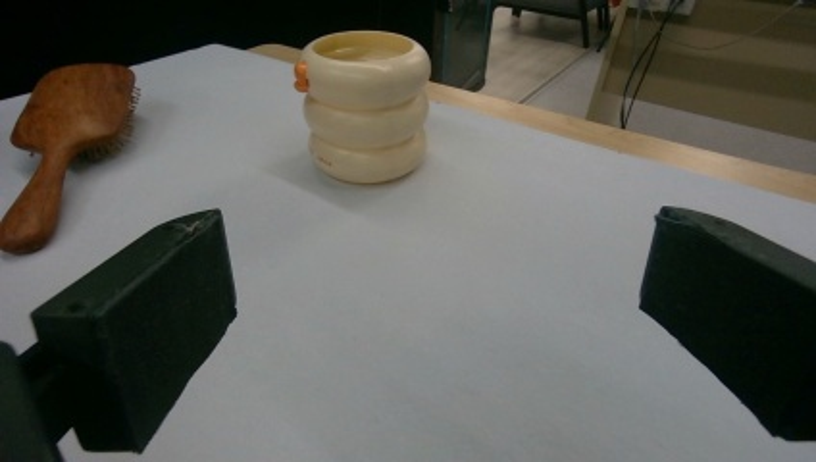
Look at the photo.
In this image, is the cup at (x=366, y=106) narrower than 13 cm?
Yep.
If I drew a straight line from the hairbrush at (x=60, y=145) to the cup at (x=366, y=106), how long would it be in cm?
I get 25.3 cm.
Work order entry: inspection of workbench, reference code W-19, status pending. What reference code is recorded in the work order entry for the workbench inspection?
The recorded reference code is W-19.
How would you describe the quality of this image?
The image is somewhat soft and grainy, with rather dim lighting.
From where this photo was taken, how far away is the cup at (x=366, y=106) in cm?
The cup at (x=366, y=106) sits about 30.4 cm away.
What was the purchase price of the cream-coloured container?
The photograph cannot show that.
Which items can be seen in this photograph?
The photograph shows a wooden hairbrush, a cream ringed container, a table with a white surface, two dark gripper jaws, and some cables and furniture legs in the background.
